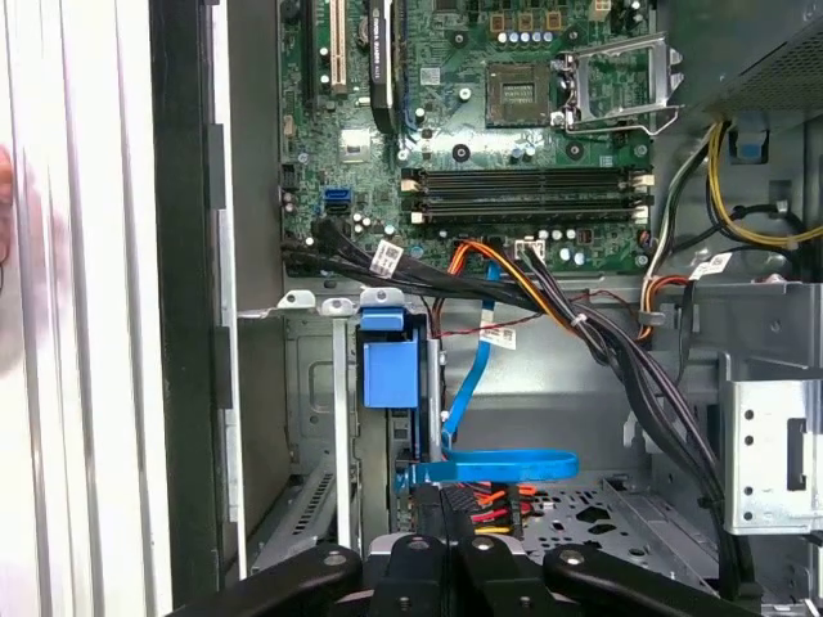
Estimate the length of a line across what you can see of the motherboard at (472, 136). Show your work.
True size ≈ 24.0 cm
Edge pixels: (282, 136), (648, 136)
Size in the image = 648 − 282 = 366 px
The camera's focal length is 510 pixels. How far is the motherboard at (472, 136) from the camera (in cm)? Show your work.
Depth = focal length × true size / size in the image = 510 × 24.0 / 366 = 33.4 cm
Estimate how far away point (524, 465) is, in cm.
20.4
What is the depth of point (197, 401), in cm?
18.8
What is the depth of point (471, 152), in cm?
33.7
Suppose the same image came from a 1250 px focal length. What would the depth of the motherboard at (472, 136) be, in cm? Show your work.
Depth = focal length × true size / size in the image = 1250 × 24.0 / 366 = 82.0 cm
